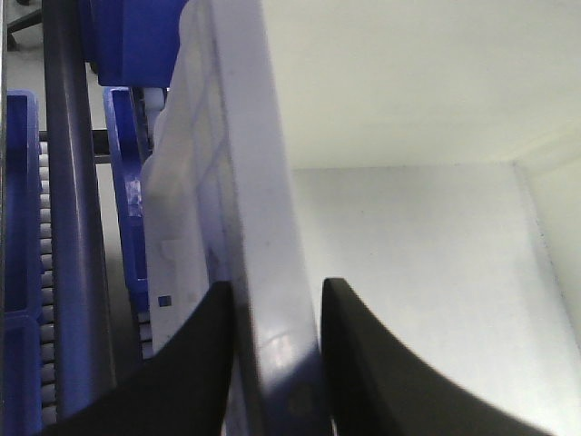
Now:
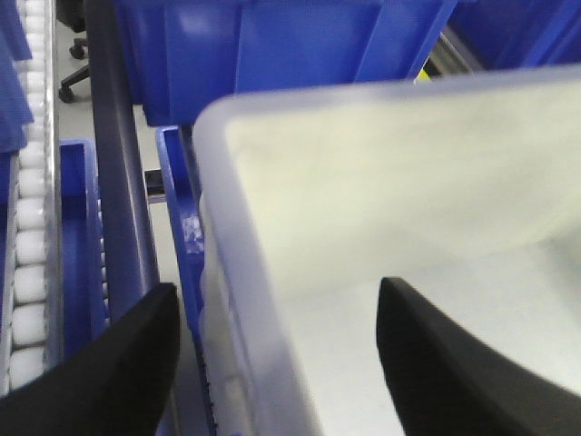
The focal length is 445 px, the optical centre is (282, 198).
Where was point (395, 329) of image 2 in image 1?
on the gripper
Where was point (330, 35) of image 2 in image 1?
hidden
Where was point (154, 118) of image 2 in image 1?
[105, 76]
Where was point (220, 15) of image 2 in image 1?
out of view
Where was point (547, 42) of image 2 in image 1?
hidden
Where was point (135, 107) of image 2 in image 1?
[87, 63]
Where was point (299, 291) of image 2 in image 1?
hidden
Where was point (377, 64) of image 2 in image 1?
hidden
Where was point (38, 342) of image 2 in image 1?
out of view
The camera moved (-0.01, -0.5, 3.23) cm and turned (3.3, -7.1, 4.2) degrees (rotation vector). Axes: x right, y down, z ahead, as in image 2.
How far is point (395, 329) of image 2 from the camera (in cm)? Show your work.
Match in image 1: it moves with the camera, so can't triangulate
Depth ≈ 10.6 cm
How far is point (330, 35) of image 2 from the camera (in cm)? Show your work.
Match in image 1: hidden, so can't triangulate
Depth ≈ 45.8 cm
